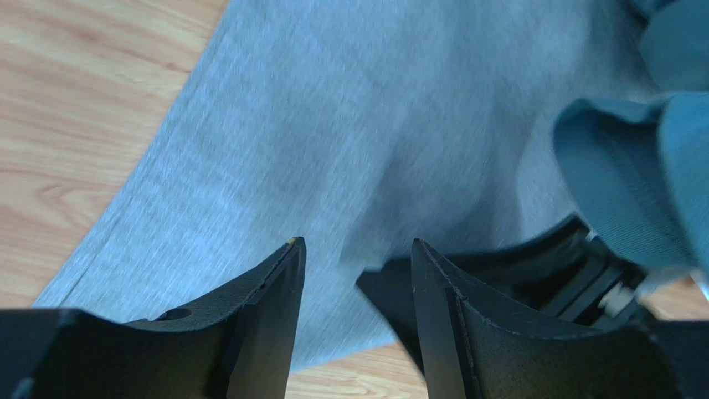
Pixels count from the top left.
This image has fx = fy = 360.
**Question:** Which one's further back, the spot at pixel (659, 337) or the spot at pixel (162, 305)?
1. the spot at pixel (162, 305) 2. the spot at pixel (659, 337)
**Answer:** 1.

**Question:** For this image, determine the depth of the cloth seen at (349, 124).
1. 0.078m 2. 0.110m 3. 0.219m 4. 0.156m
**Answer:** 3.

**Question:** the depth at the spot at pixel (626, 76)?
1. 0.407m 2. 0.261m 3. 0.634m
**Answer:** 2.

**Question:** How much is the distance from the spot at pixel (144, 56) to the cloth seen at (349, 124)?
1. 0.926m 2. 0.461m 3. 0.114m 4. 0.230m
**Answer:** 3.

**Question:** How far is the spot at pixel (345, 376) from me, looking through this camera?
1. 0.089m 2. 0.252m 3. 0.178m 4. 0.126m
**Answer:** 2.

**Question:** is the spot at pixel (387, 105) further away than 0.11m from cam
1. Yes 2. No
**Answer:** 1.

